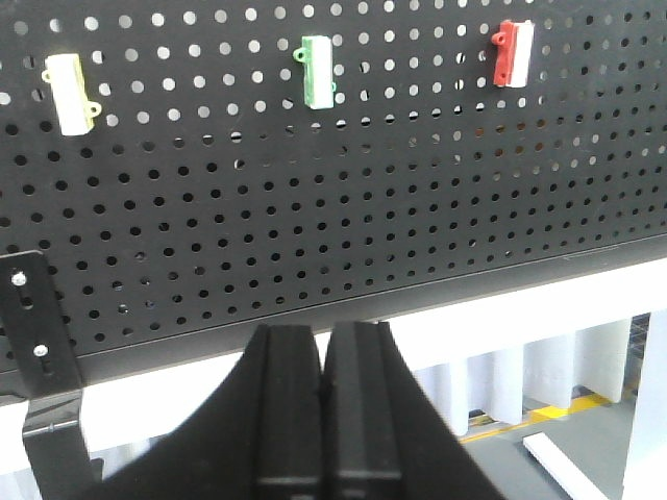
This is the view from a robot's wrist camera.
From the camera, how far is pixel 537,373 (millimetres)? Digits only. 1453
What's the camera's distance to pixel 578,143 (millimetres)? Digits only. 367
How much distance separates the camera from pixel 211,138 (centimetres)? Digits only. 29.5
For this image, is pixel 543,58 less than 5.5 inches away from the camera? no
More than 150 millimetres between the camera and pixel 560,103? yes
